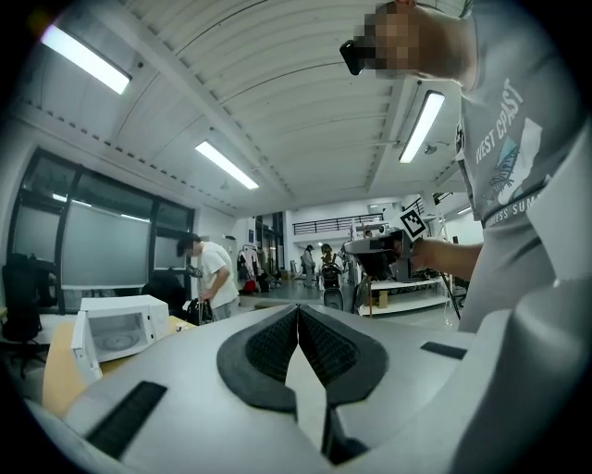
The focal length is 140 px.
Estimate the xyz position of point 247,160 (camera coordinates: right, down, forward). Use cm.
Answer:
(-87.5, -134.9, 219.1)

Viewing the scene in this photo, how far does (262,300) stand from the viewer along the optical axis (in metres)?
3.462

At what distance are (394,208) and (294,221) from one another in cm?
578.2

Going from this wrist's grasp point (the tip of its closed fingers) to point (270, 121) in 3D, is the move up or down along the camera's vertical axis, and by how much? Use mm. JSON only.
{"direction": "up", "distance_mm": 1549}

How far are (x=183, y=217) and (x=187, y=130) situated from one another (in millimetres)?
2296

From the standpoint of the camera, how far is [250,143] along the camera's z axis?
1744 millimetres

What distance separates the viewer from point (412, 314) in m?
2.033

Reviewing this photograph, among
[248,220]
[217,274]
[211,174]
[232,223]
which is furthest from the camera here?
[248,220]

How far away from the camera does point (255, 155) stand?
74.91 inches

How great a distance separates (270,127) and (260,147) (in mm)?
423

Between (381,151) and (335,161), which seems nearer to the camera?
(381,151)

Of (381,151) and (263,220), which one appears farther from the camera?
(263,220)

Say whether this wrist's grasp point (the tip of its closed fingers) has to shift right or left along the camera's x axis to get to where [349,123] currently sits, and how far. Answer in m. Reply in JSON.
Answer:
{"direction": "right", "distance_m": 0.693}

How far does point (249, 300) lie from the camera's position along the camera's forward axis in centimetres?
355.2

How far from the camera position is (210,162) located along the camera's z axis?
206.8cm

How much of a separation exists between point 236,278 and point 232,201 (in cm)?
215.9

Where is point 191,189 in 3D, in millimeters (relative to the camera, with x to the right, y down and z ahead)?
(-2463, -1118, 2685)

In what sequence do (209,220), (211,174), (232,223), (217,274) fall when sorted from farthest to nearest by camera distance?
(232,223) > (209,220) > (211,174) > (217,274)

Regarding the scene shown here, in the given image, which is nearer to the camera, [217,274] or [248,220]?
[217,274]

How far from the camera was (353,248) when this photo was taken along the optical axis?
29.2cm

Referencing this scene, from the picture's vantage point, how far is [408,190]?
2942mm

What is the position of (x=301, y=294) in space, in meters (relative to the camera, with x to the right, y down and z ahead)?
(0.104, 1.662, 3.872)

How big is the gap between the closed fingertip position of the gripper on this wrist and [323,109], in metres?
2.046

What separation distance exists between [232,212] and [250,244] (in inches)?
49.67

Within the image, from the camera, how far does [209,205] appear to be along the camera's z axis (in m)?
3.269

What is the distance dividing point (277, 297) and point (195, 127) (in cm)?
398.9

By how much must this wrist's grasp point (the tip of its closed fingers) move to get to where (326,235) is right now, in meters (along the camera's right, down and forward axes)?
(1.165, -0.132, 5.547)
